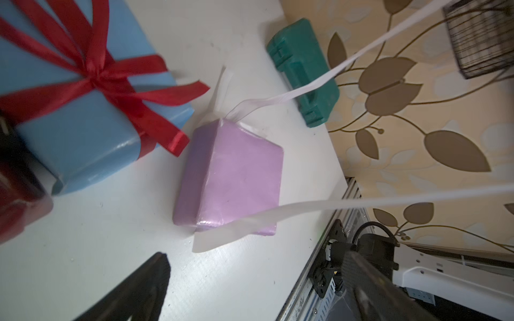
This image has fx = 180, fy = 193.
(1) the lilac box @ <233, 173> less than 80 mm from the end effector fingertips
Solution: Nope
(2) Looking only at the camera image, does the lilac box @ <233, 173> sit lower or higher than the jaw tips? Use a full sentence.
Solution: The lilac box @ <233, 173> is higher in the camera image.
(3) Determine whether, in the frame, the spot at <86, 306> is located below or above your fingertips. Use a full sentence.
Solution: The spot at <86, 306> appears below the fingertips in the frame.
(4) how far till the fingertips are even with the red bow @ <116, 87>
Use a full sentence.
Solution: Only counting the approach direction, the red bow @ <116, 87> is forward of the fingertip plane by 10.9 cm.
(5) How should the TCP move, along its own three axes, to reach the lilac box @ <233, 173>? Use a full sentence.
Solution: The gripper should go 3.1 cm to the left, 3.2 cm down and 14.1 cm forward.
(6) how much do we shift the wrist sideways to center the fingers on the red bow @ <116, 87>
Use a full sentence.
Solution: The left-right offset of the red bow @ <116, 87> with respect to the end effector is 12.6 cm to the left.
